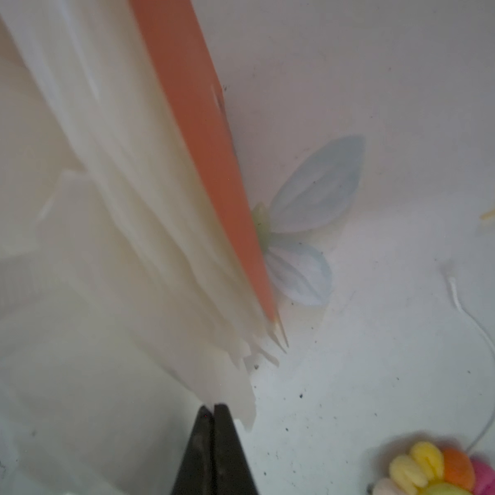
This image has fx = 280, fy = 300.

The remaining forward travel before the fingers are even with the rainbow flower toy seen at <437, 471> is 22 mm.
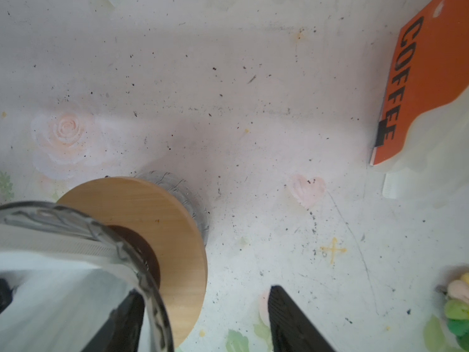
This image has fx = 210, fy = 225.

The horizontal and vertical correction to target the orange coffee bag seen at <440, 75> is 160 mm right and 81 mm up.
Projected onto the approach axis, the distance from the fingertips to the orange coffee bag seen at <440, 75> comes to 94 mm.
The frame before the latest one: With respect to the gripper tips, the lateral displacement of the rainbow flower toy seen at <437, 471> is 122 mm right.
